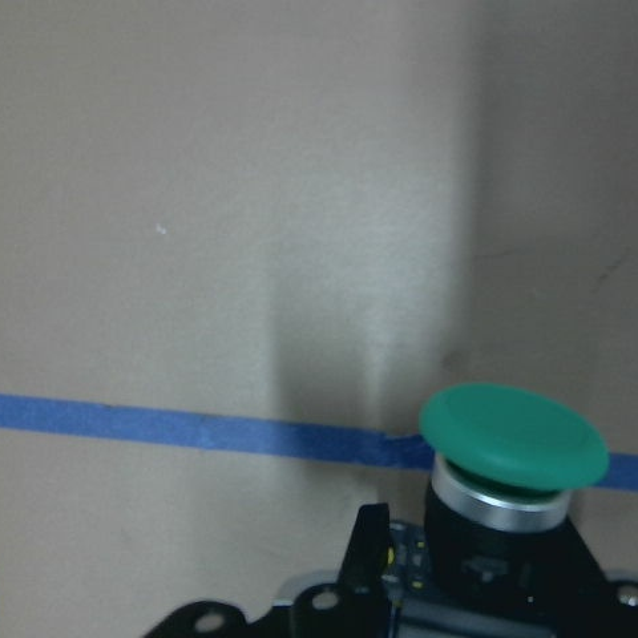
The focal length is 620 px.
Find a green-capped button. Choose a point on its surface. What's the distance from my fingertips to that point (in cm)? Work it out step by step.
Where the fingertips would meet: pixel (459, 542), depth ≈ 16.0 cm
Green-capped button: pixel (509, 435), depth ≈ 12.7 cm
Forward = object depth − fingertip depth = 12.7 − 16.0 = -3.3 cm
Right of the fingertips ≈ 0.8 cm
Down from the fingertips ≈ -3.4 cm
Straight-line distance = √(forward² + right² + down²) = √((-3.3)² + 0.8² + (-3.4)²) = 4.8 cm
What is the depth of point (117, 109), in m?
0.151
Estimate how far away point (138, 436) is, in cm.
16.8
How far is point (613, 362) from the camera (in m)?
0.155
